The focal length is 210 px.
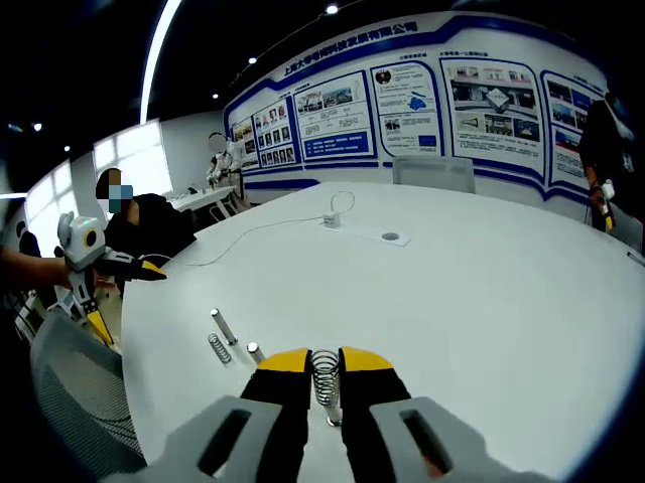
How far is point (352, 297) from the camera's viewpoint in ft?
1.02

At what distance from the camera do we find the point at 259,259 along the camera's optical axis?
465mm

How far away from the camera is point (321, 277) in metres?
0.37

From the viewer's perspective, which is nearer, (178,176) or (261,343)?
(261,343)

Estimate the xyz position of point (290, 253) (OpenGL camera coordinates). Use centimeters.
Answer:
(-7.9, -0.9, -47.0)

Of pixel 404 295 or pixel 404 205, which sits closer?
pixel 404 295

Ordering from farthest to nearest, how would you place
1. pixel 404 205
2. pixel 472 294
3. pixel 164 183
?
pixel 164 183 > pixel 404 205 > pixel 472 294

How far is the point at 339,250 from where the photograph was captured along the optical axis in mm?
453

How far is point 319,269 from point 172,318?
11.79 inches

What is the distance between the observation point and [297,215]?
2.339 ft

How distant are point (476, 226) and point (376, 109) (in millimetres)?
1981

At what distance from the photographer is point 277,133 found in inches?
116.18

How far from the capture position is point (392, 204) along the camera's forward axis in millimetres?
695

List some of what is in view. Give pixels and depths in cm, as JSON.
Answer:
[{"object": "spring", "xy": [325, 378], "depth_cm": 10.4}]

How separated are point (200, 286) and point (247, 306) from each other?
0.16 meters

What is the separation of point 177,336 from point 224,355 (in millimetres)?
116

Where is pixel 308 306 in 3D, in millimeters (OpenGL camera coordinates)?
(-26, -84, -305)

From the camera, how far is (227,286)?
1.252 feet
